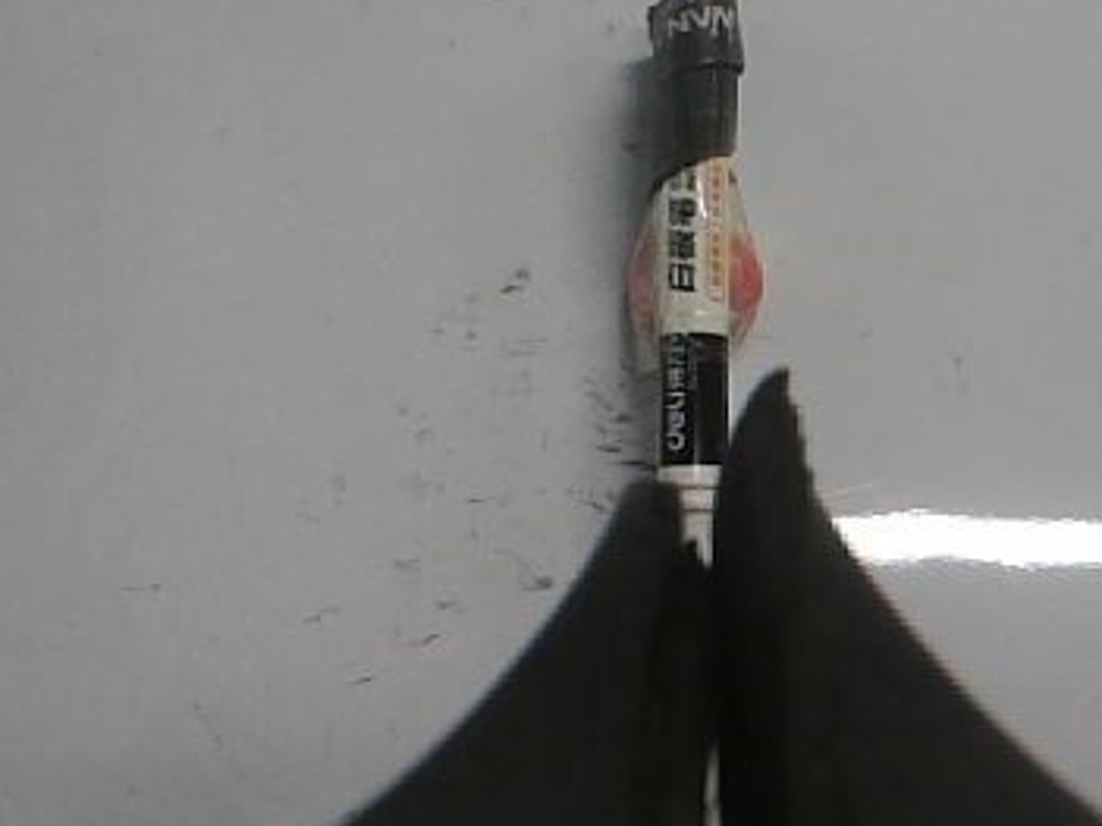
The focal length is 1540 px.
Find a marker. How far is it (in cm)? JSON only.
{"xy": [698, 277], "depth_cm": 31.0}
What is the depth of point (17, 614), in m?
0.331
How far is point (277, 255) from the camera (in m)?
0.350
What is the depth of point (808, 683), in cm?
8.9
